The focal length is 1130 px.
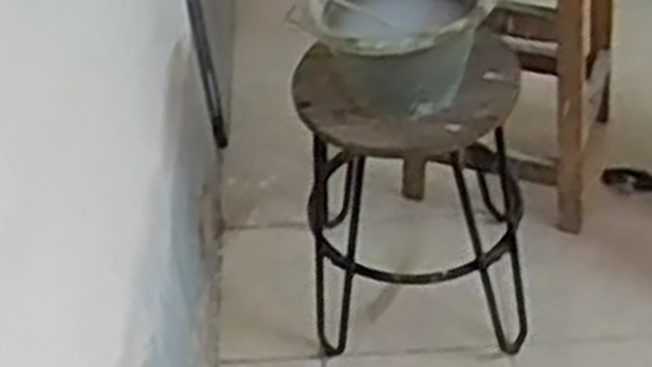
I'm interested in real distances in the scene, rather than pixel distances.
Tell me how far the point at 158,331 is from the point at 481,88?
0.52m

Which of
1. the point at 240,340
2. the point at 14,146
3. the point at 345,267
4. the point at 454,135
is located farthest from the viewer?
the point at 240,340

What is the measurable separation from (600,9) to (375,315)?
24.58 inches

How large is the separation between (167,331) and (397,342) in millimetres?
416

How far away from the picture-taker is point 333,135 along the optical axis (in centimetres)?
145.7

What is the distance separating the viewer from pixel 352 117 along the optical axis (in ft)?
4.67

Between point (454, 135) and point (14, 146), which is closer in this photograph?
point (14, 146)

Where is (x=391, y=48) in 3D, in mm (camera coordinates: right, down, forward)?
(79, -162, 1358)

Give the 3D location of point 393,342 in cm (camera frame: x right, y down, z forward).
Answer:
(10.2, 24.3, 174.0)

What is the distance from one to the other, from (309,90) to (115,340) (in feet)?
1.51

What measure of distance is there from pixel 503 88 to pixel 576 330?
1.253 feet

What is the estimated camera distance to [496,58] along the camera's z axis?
60.68 inches

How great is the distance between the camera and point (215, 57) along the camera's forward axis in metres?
1.94

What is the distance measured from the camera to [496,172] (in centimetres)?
174.0

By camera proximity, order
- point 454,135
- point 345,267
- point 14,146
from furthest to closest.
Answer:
point 345,267
point 454,135
point 14,146

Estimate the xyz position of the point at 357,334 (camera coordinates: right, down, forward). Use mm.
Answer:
(48, 233, 1749)

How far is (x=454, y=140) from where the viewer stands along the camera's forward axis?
1.42m

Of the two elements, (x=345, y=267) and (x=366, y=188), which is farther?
(x=366, y=188)

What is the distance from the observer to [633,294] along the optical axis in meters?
1.72

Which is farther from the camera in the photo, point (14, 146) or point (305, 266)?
point (305, 266)

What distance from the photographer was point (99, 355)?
1.15 metres

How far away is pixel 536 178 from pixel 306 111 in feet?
1.56

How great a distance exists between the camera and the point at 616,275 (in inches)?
69.95
